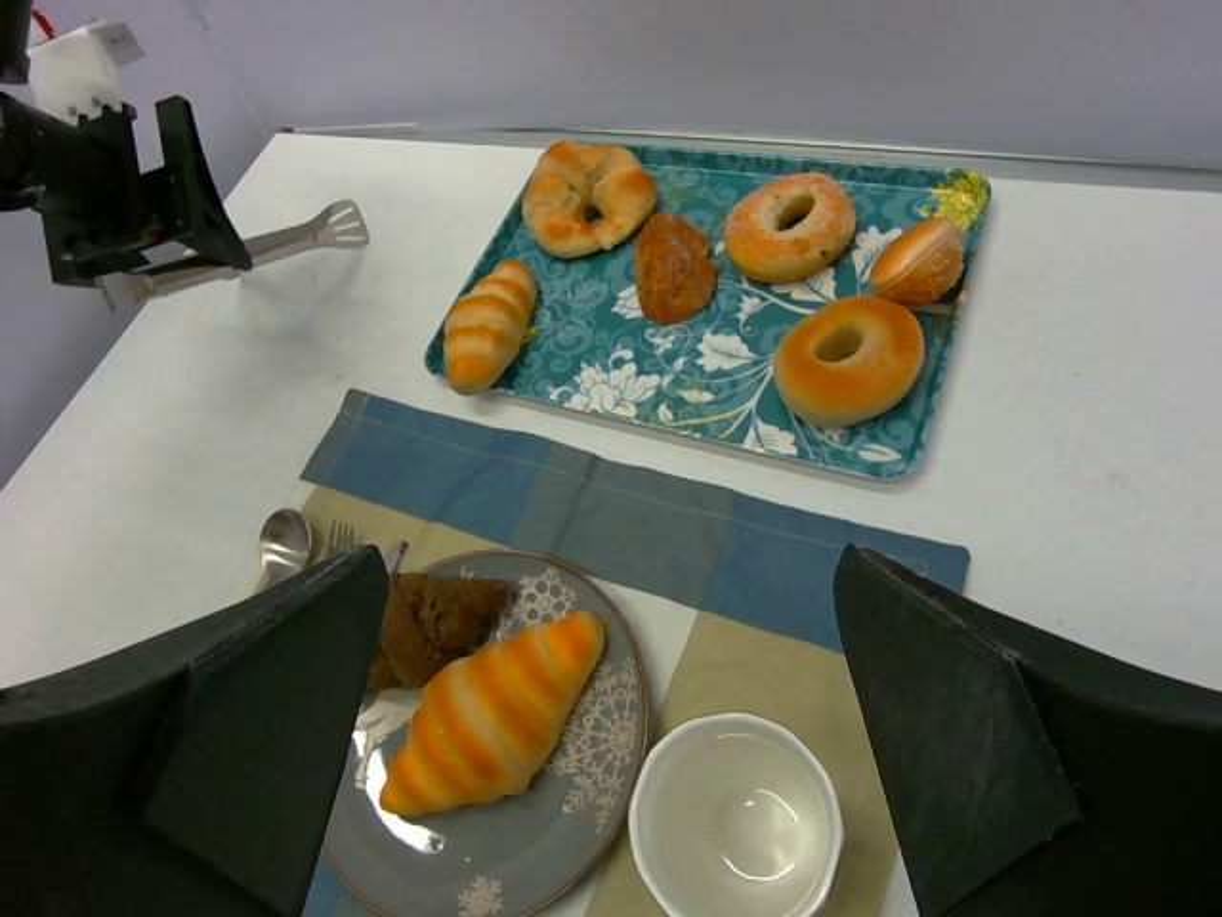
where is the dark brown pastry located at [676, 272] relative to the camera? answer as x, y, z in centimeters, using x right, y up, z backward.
[5.3, 13.4, -55.3]
